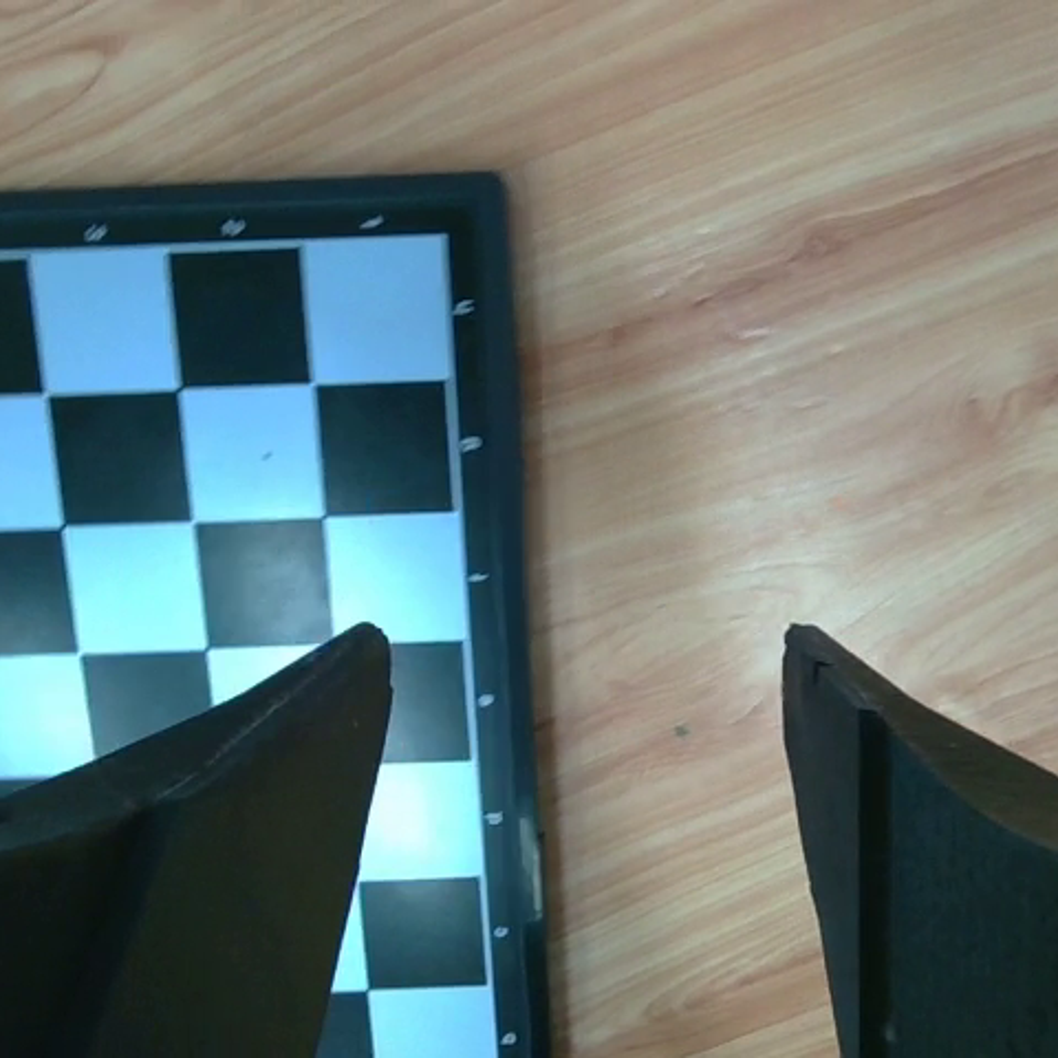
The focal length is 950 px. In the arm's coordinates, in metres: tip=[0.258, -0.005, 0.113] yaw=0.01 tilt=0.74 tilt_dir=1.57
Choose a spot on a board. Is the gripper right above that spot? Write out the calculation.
Board: pixel (106, 424)
Where the gripper would land: (595, 550)
Gap right in the image ≈ -0.115 m
Gap up in the image ≈ 0.033 m
Image right, in the arm's axes = (cos(yaw), sin(yaw)) = (cos(0.01), sin(0.01)) = (1.000, 0.010)
Image up, in the arm's axes = (-sin(yaw), cos(yaw)) = (-0.010, 1.000)
Move = gap right * image right + gap up * image up = -0.115 * (1.000, 0.010) + 0.033 * (-0.010, 1.000) = (-0.115, 0.032) m
Target = tip + move = (0.258, -0.005) + (-0.115, 0.032) = (0.143, 0.027) m
Length of the move = sqrt((-0.115)^2 + 0.032^2) = 0.119 m
Lined up (within 0.02 m)? 0.119 >= 0.02, so no
